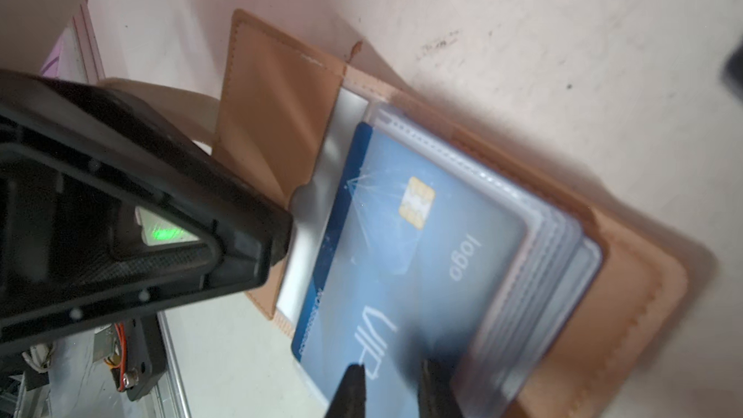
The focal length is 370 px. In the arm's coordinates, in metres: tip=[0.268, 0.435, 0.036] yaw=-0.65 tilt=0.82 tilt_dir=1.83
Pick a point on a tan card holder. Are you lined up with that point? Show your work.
Tan card holder: pixel (619, 299)
Where the gripper would land, going straight down: (409, 370)
Offset right in the image ≈ 0.048 m
Offset up in the image ≈ 0.026 m
Image right, in the arm's axes = (cos(yaw), sin(yaw)) = (cos(-0.65), sin(-0.65)) = (0.796, -0.605)
Image up, in the arm's axes = (-sin(yaw), cos(yaw)) = (0.605, 0.796)
Move = offset right × image right + offset up × image up = 0.048 × (0.796, -0.605) + 0.026 × (0.605, 0.796) = (0.054, -0.008) m
New position = tip + move = (0.268, 0.435) + (0.054, -0.008) = (0.322, 0.427) m
Distance to move = √(0.054² + (-0.008)²) = 0.055 m
Lined up (within 0.02 m)? 0.055 ≥ 0.02, so no
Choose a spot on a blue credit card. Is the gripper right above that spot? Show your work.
Blue credit card: pixel (401, 254)
Where the gripper would land, going straight down: (409, 370)
Offset right in the image ≈ -0.002 m
Offset up in the image ≈ 0.029 m
Image right, in the arm's axes = (cos(yaw), sin(yaw)) = (cos(-0.65), sin(-0.65)) = (0.796, -0.605)
Image up, in the arm's axes = (-sin(yaw), cos(yaw)) = (0.605, 0.796)
Move = offset right × image right + offset up × image up = -0.002 × (0.796, -0.605) + 0.029 × (0.605, 0.796) = (0.016, 0.024) m
New position = tip + move = (0.268, 0.435) + (0.016, 0.024) = (0.284, 0.459) m
Distance to move = √(0.016² + 0.024²) = 0.029 m
Lined up (within 0.02 m)? 0.029 ≥ 0.02, so no
